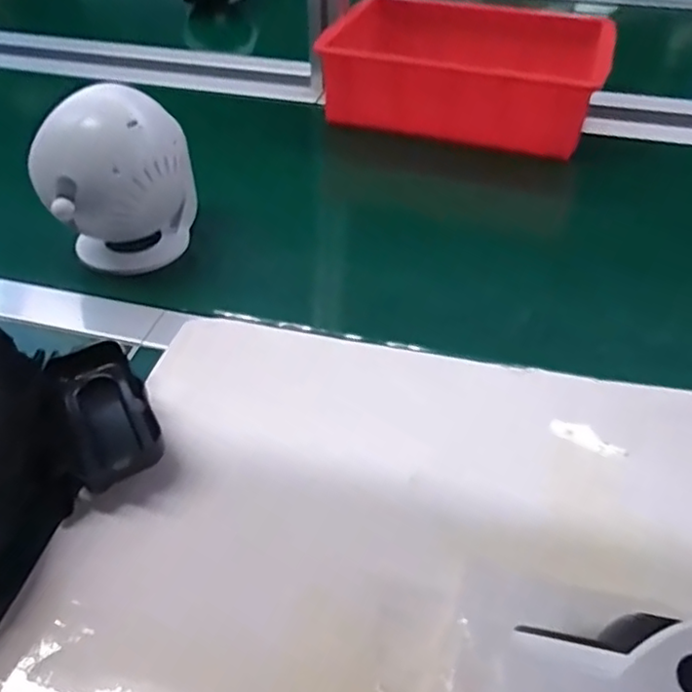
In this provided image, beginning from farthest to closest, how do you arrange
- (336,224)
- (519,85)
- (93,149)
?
(336,224)
(519,85)
(93,149)

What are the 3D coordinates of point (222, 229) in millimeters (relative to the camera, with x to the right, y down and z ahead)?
(-197, -185, 1010)

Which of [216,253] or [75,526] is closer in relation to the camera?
[75,526]

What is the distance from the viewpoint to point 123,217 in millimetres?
478

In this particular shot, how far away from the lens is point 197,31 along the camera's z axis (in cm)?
101.2

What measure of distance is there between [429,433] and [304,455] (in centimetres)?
7.9

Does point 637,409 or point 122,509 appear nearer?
point 122,509

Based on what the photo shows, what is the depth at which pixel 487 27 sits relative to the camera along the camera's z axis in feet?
2.41

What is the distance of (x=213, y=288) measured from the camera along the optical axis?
104.6 centimetres

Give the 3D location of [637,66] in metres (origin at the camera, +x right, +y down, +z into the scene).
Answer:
(0.851, -0.814, 1.867)

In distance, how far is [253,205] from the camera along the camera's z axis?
1007 mm

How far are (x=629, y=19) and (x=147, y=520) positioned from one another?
1925 mm

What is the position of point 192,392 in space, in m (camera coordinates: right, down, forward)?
(-0.100, 0.030, 0.410)

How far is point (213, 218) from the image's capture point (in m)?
0.99

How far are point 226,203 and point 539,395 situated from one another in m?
0.70

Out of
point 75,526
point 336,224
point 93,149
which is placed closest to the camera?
point 75,526

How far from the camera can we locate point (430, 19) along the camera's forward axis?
0.75m

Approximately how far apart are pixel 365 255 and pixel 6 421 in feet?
2.31

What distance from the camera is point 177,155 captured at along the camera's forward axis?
477 mm

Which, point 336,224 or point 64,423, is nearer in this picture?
point 64,423

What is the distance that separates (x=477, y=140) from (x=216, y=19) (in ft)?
1.86

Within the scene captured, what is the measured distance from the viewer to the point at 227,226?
1.01 metres

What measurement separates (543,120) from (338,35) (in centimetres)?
26.1
